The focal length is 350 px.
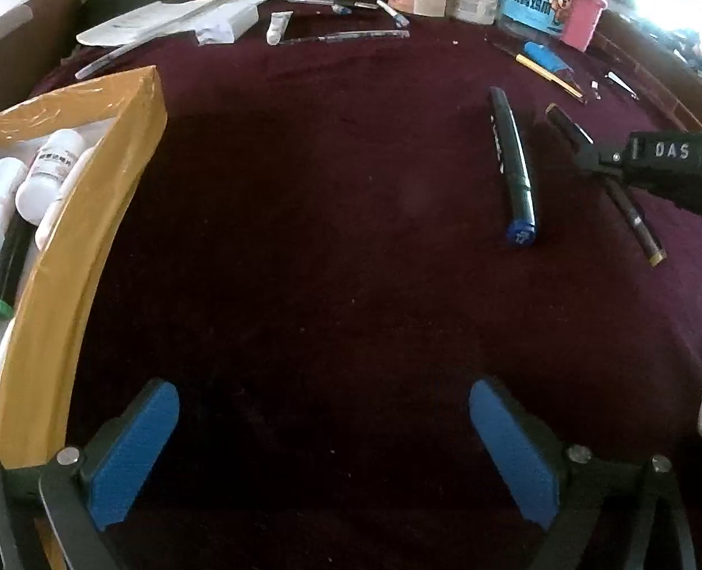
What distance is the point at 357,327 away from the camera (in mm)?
125

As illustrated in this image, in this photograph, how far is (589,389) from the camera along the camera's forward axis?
0.115 metres

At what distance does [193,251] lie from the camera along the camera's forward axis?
13.8 cm

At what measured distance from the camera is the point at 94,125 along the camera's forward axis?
0.586 ft

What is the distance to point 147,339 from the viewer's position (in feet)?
0.379

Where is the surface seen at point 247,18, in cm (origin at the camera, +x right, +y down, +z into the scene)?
(-10.1, -28.0, 27.0)

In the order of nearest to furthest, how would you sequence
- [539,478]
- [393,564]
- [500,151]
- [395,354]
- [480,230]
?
[539,478]
[393,564]
[395,354]
[480,230]
[500,151]

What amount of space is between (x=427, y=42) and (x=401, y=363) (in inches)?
12.69

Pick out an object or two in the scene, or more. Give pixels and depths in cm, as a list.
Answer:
- cardboard box (78, 228): 10.5 cm
- blue cap (522, 233): 14.5 cm
- dark red cloth (319, 228): 14.7 cm

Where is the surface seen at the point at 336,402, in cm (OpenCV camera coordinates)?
(-0.4, 3.9, 11.1)

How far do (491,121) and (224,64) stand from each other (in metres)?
0.218

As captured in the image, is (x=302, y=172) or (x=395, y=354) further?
(x=302, y=172)

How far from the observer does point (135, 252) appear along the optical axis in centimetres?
13.5

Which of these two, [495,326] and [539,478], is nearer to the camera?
[539,478]

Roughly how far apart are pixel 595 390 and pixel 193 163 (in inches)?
8.91

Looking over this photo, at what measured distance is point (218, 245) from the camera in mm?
140

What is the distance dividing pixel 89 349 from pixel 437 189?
17.6 centimetres

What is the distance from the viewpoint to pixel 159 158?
169 millimetres
